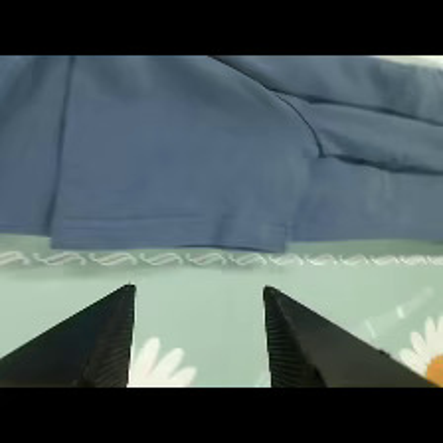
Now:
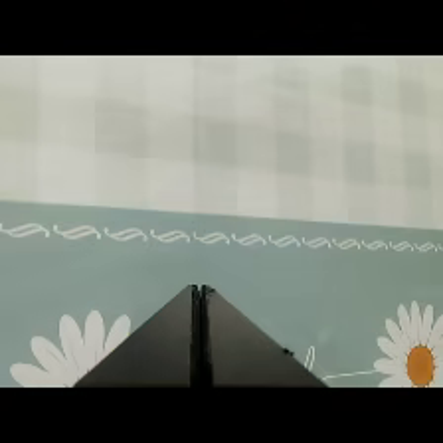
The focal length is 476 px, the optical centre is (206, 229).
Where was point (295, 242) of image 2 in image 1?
[332, 259]
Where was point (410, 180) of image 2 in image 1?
out of view
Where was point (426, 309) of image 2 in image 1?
out of view
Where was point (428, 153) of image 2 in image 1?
out of view
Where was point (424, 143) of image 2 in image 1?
out of view
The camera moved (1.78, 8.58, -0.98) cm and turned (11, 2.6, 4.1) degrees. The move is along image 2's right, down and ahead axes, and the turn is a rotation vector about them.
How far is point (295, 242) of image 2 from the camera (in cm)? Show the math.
Match in image 1: (332, 259)
Lens distortion: small
Corrected for the turn = (332, 259) rotated by (-11, -2.6, -4.1) degrees = (318, 343)
Shift in y = 343 - 242 = 101 px
Pixels from centre = 343 - 229 = 114 px
Depth = (focal length · move down - pixels from centre · move ahead) / shift = (476 · 8.58 - 114 · (-0.98)) / 101 = (4084.08 - (-111.72)) / 101 = 4195.8 / 101 = 41.5 cm
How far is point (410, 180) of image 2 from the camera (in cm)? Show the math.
Match in image 1: out of view, so can't triangulate
Estimated depth ≈ 48.6 cm
